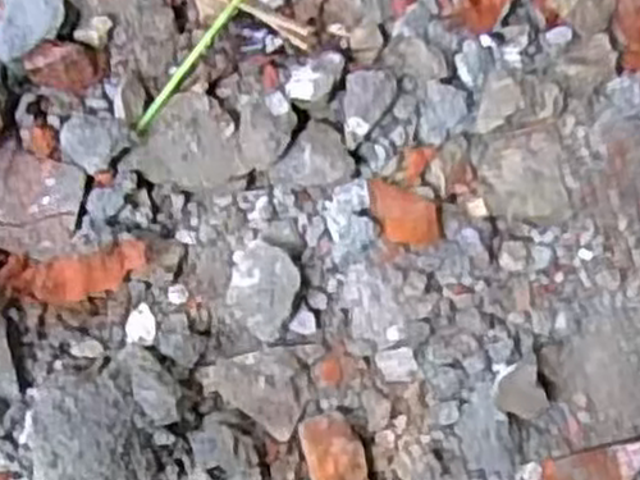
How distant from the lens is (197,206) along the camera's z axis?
87.4 cm

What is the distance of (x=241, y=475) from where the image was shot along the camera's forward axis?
31.37 inches

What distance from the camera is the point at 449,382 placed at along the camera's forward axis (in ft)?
2.782

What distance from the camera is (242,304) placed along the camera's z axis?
33.10 inches

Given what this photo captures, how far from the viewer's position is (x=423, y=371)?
853 mm

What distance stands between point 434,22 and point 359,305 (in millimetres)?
269

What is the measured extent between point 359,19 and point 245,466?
41.6 cm

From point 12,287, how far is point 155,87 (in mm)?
218

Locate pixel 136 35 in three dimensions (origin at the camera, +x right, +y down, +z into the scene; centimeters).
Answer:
(-16.3, -17.9, 86.1)

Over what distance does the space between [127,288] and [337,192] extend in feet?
0.674

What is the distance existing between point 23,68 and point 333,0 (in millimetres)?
285

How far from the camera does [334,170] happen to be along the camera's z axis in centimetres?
86.4

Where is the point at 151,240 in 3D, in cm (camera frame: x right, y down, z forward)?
(-14.8, 0.1, 84.1)

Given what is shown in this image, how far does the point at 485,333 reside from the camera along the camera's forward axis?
0.860 meters

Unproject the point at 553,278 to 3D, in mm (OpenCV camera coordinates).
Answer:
(210, 36, 880)

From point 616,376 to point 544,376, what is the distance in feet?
0.201

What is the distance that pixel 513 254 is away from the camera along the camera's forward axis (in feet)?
2.867

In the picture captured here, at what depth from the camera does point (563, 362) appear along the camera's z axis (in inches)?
34.44
